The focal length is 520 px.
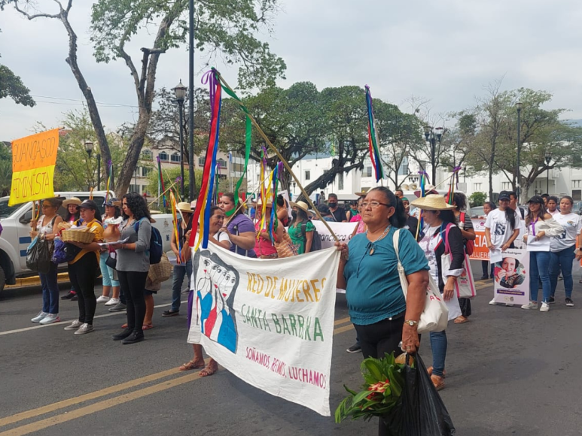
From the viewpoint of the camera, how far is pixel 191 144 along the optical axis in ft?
48.4

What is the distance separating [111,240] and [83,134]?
111 feet

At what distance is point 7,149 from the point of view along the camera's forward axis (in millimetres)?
51719

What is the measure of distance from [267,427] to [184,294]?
596 centimetres

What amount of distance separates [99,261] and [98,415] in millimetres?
5409

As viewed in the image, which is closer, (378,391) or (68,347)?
(378,391)

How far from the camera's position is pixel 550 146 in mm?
49750

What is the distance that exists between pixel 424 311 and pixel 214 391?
7.05 ft

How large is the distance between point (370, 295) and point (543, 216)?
5911mm

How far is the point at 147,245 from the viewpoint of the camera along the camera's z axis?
5883 millimetres

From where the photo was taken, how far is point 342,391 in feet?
14.5

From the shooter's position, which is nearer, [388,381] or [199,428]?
[388,381]

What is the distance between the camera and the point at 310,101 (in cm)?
4369

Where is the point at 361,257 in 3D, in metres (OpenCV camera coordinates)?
(0.45, 0.25, 3.28)

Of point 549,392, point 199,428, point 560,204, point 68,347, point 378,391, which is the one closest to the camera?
point 378,391

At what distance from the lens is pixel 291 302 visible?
11.5 feet

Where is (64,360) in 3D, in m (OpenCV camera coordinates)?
(-2.39, 1.50, 5.47)

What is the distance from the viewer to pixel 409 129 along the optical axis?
41344 mm

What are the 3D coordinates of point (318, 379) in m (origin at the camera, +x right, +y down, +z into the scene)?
(0.17, 0.99, 3.20)

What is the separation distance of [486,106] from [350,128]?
10.4 m

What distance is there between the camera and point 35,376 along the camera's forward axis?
497 cm

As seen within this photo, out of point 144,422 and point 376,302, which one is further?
point 144,422

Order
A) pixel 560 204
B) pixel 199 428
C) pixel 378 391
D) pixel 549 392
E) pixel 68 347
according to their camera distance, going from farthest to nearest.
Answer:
pixel 560 204, pixel 68 347, pixel 549 392, pixel 199 428, pixel 378 391
